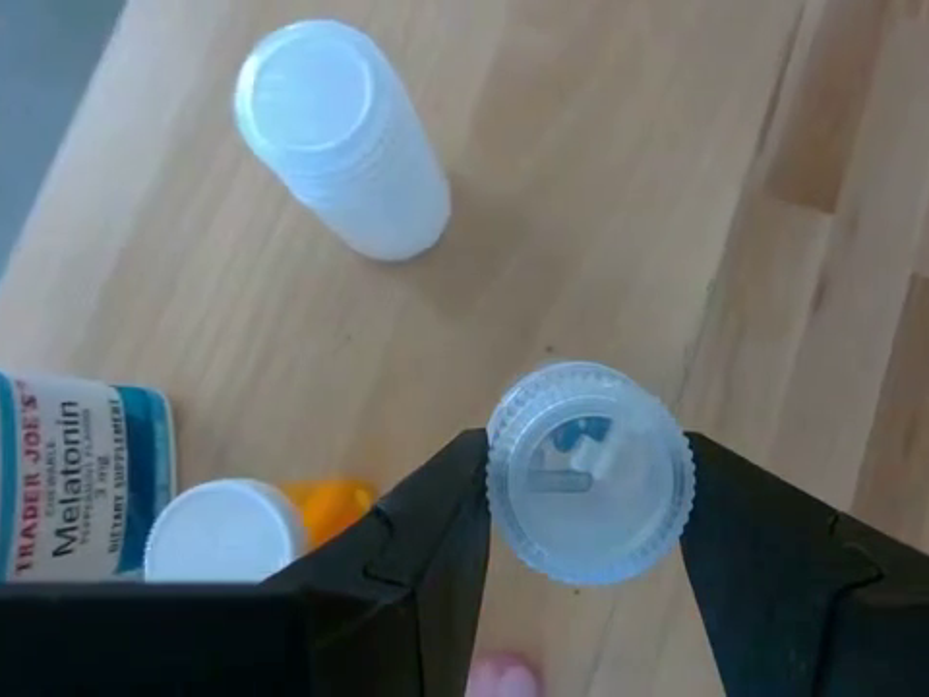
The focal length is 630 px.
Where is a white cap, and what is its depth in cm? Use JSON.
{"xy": [229, 533], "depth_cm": 10.6}
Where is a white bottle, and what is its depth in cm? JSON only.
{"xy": [43, 452], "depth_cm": 12.4}
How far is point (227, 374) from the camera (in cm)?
17.4
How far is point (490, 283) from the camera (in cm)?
17.5
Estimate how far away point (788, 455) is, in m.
0.309
